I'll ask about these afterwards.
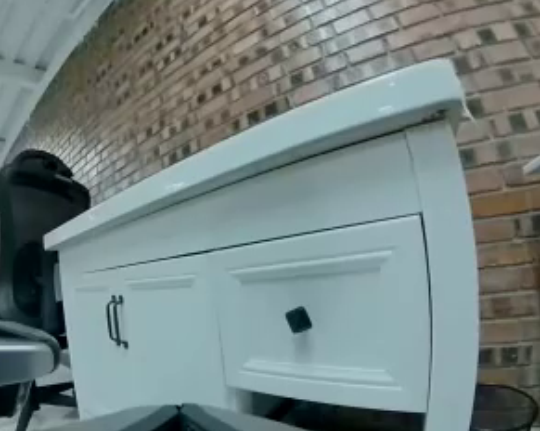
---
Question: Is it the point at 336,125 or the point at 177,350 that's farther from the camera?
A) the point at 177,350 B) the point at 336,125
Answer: A) the point at 177,350

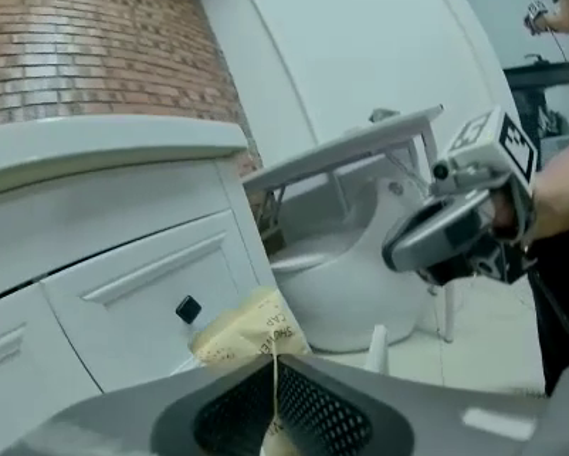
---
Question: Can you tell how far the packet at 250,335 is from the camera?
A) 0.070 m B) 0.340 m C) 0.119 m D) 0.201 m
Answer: C) 0.119 m

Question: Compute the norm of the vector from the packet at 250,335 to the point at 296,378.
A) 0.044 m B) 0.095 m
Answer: A) 0.044 m

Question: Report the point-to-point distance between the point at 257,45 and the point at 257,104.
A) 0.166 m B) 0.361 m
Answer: B) 0.361 m

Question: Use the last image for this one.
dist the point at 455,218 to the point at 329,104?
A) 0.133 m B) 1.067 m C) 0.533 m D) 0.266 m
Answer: B) 1.067 m

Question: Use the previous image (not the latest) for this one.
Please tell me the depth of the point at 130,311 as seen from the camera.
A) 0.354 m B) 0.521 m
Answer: B) 0.521 m

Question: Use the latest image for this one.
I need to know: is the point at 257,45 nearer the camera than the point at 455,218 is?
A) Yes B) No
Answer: B) No

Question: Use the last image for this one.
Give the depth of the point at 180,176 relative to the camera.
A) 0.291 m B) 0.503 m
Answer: A) 0.291 m

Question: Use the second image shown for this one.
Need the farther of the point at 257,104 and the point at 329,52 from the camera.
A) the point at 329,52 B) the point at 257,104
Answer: B) the point at 257,104

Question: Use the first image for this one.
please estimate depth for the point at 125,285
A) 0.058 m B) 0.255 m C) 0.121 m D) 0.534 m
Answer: D) 0.534 m

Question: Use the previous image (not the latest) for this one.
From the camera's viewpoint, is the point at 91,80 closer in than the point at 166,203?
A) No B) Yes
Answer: A) No

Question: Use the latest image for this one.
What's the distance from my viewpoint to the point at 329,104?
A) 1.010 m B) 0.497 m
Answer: A) 1.010 m

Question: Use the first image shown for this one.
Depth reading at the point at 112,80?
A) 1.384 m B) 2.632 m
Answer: A) 1.384 m

